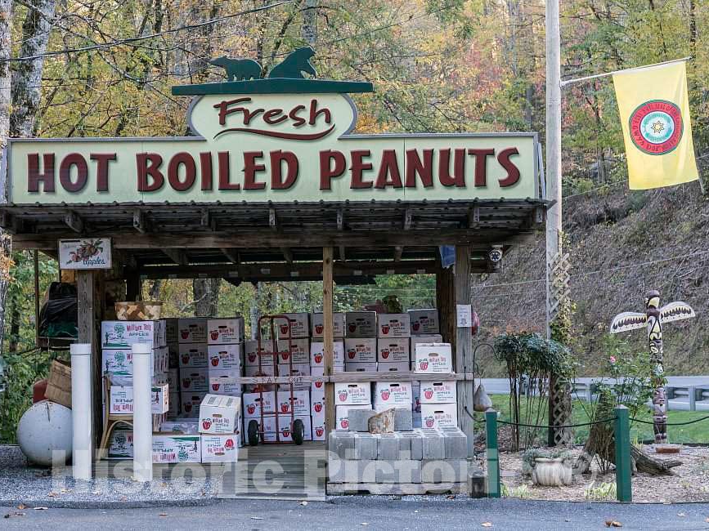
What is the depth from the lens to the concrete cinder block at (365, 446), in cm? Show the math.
Opposite edges: (365, 432), (365, 459)
Real size parallel to the image plane ≈ 28.6 cm
Apparent size = 459 - 432 = 27 px
Focal length ≈ 980 px
Depth = focal length × real size / apparent size = 980 × 28.6 / 27 = 1038.1 cm
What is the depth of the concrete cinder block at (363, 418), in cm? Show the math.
Opposite edges: (348, 413), (374, 413)
Real size parallel to the image plane ≈ 30.2 cm
Apparent size = 374 - 348 = 26 px
Depth = focal length × real size / apparent size = 980 × 30.2 / 26 = 1138.3 cm
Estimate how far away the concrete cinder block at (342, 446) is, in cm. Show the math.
Opposite edges: (342, 431), (342, 458)
Real size parallel to the image plane ≈ 29.5 cm
Apparent size = 458 - 431 = 27 px
Depth = focal length × real size / apparent size = 980 × 29.5 / 27 = 1070.7 cm
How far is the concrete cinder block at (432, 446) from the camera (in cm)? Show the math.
Opposite edges: (432, 429), (432, 460)
Real size parallel to the image plane ≈ 32.8 cm
Apparent size = 460 - 429 = 31 px
Depth = focal length × real size / apparent size = 980 × 32.8 / 31 = 1036.9 cm
